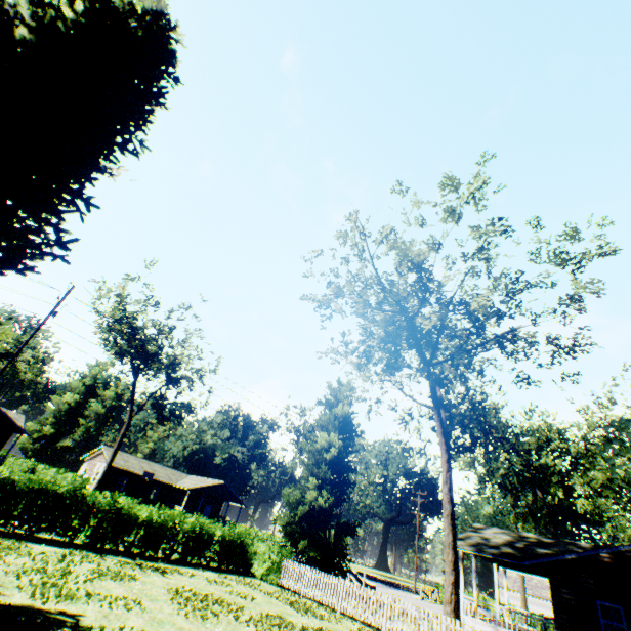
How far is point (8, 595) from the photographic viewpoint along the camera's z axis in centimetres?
765

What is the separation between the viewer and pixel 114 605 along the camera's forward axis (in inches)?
350

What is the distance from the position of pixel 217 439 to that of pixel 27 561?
66548 mm

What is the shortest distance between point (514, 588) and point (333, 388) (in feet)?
149

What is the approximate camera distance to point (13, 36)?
8.83 m

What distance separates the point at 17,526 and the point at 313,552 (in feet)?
58.1

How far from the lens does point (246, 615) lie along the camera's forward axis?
11597 millimetres

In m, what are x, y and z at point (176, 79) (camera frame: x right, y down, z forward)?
(-5.56, -9.46, 13.02)

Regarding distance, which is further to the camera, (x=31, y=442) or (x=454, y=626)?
(x=31, y=442)

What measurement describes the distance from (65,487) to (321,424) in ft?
64.7

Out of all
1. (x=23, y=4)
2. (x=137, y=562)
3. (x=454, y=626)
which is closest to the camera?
(x=23, y=4)

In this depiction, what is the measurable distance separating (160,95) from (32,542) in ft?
60.9

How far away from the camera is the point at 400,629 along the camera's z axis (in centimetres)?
1450

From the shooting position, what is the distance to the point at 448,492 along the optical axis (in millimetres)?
17501

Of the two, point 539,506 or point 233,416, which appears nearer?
point 539,506

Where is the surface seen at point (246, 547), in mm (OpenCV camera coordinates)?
(-4492, 15051, 21431)

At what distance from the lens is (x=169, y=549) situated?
60.3 ft

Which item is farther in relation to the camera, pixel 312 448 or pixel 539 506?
pixel 539 506

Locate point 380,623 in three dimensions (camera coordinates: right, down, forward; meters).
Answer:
(2.96, 14.00, 15.06)

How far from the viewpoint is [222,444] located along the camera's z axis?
230 feet

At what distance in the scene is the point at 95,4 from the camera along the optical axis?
36.3 feet

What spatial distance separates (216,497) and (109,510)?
41.2m

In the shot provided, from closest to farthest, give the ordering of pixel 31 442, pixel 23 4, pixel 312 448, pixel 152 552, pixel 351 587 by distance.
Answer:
pixel 23 4, pixel 351 587, pixel 152 552, pixel 312 448, pixel 31 442
